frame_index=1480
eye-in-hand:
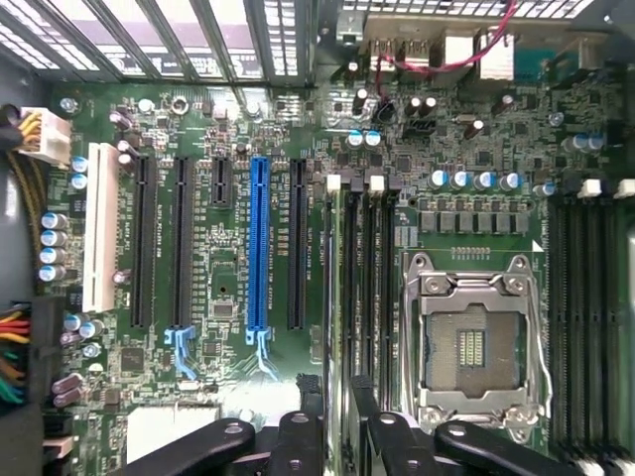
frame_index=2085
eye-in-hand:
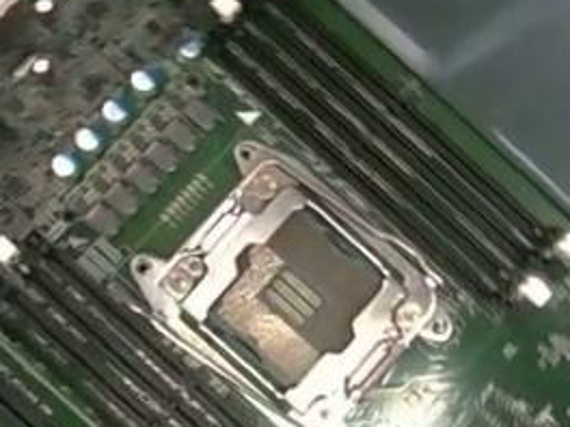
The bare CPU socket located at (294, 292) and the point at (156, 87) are 3.5 in apart.
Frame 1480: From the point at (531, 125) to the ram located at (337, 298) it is 5.8 in.
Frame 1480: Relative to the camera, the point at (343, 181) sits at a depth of 8.2 in.
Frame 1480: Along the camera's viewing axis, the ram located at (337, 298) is 8.3 in out.
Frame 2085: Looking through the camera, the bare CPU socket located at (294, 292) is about 12.1 in away.
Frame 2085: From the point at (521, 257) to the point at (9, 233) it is 7.2 in.
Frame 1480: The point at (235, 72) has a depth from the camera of 8.0 in.
